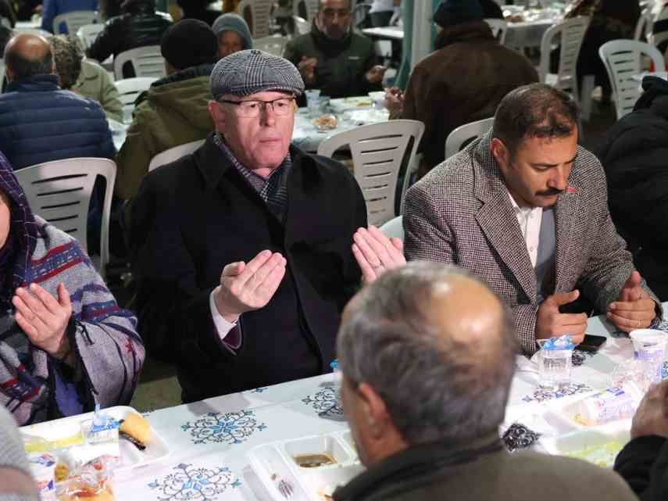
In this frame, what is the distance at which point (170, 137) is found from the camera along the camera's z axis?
4.63 metres

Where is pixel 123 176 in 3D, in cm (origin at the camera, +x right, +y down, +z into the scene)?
(-94, -33, 465)

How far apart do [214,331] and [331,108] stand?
11.9 ft

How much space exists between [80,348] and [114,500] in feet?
1.69

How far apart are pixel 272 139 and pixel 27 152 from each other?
2.07m

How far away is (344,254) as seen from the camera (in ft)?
9.60

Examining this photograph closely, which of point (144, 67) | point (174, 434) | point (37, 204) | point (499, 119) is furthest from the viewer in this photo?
point (144, 67)

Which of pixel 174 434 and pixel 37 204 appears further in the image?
pixel 37 204

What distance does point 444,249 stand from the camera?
9.40 feet

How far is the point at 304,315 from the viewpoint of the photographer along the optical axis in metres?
2.81

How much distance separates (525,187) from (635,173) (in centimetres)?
63

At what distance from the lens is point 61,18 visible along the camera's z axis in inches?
363

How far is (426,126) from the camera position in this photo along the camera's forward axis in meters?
5.27

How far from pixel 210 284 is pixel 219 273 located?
39 mm

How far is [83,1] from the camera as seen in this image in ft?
31.5

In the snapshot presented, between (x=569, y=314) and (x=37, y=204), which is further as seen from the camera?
(x=37, y=204)

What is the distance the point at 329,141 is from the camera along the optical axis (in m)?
4.61

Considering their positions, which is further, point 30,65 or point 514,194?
point 30,65

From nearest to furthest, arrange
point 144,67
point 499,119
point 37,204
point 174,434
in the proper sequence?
point 174,434 < point 499,119 < point 37,204 < point 144,67

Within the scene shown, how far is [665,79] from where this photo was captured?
11.4ft

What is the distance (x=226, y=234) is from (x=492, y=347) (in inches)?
62.6

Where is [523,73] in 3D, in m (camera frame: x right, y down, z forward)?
(0.95, -0.89, 5.29)

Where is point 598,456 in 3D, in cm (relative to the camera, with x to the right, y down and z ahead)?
(54, 42, 223)
